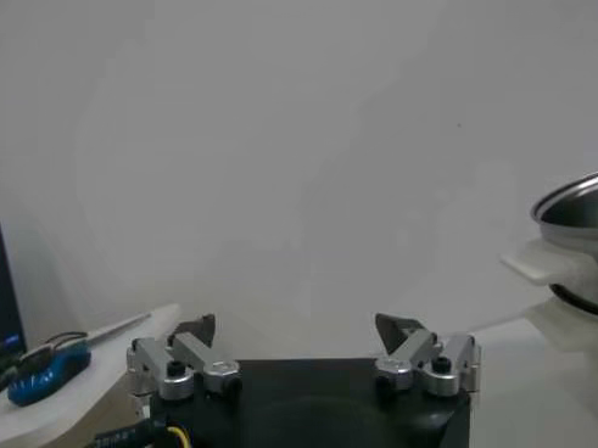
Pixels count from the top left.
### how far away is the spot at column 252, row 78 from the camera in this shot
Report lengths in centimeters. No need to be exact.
~66 centimeters

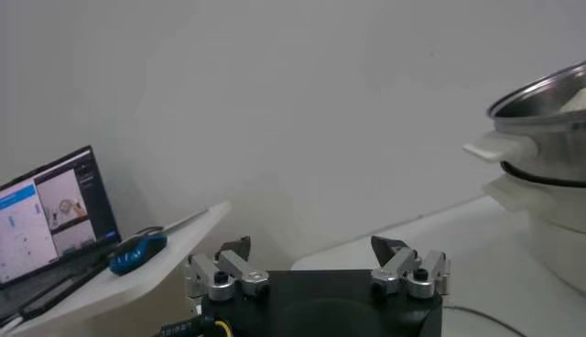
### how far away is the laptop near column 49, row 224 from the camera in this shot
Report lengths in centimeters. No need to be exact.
~70 centimeters

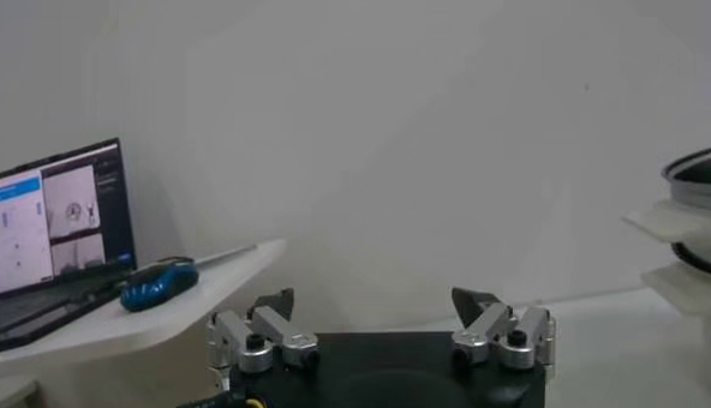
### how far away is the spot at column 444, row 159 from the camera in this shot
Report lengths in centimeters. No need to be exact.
~65 centimeters

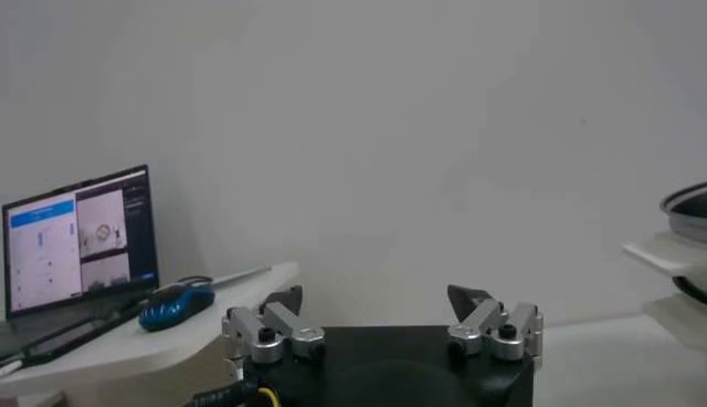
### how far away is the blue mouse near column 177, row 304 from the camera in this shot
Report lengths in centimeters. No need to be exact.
~40 centimeters

